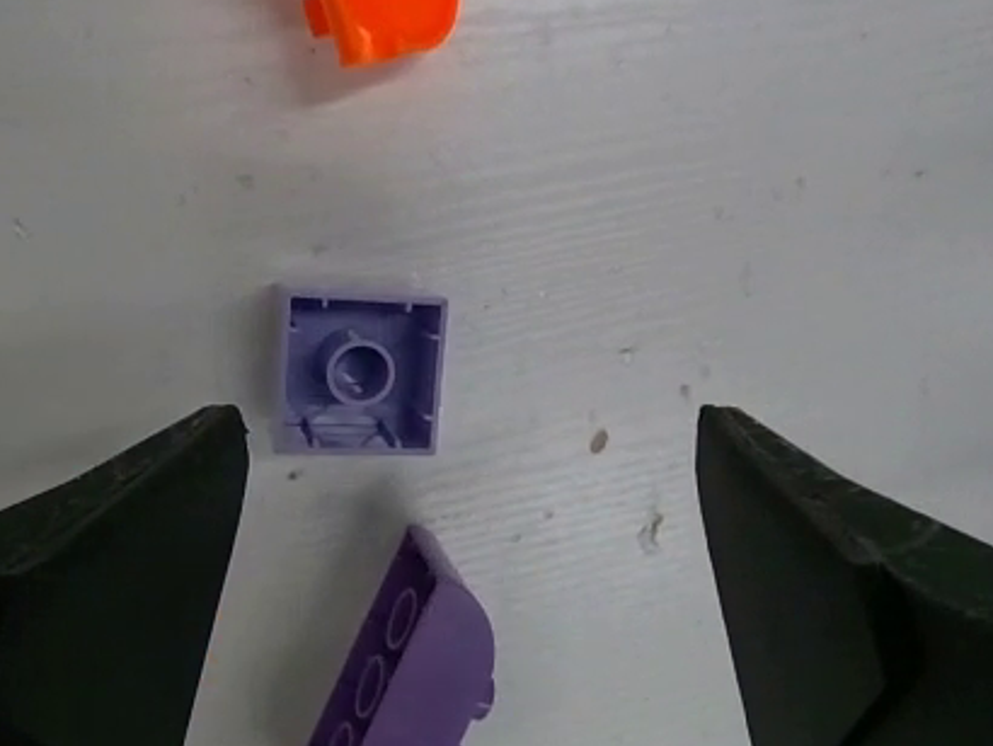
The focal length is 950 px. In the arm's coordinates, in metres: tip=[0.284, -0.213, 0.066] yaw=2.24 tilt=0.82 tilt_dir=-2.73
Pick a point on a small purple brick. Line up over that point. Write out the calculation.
Small purple brick: at (415, 684)
Where the gripper would land: (419, 387)
Error right in the image: about -0.003 m
Error up in the image: about -0.057 m
Image right, in the arm's axes = (cos(yaw), sin(yaw)) = (cos(2.24), sin(2.24)) = (-0.620, 0.784)
Image up, in the arm's axes = (-sin(yaw), cos(yaw)) = (-0.784, -0.620)
Move = error right * image right + error up * image up = -0.003 * (-0.620, 0.784) + (-0.057) * (-0.784, -0.620) = (0.047, 0.033) m
Target = tip + move = (0.284, -0.213) + (0.047, 0.033) = (0.331, -0.180) m
Length of the move = sqrt(0.047^2 + 0.033^2) = 0.057 m
Lined up before moving (within 0.02 m)? 0.057 >= 0.02, so no
